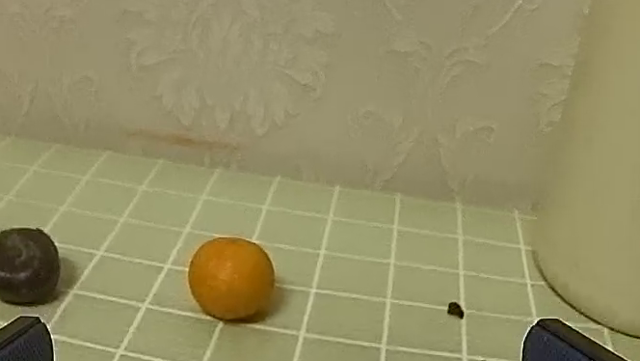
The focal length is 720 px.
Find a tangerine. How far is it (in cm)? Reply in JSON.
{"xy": [230, 278], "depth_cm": 32.4}
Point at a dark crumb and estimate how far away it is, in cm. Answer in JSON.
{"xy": [452, 310], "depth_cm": 35.3}
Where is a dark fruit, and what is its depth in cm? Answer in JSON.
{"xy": [18, 263], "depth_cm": 32.7}
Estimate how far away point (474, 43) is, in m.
0.433
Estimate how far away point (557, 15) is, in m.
0.416
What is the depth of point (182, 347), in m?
0.317
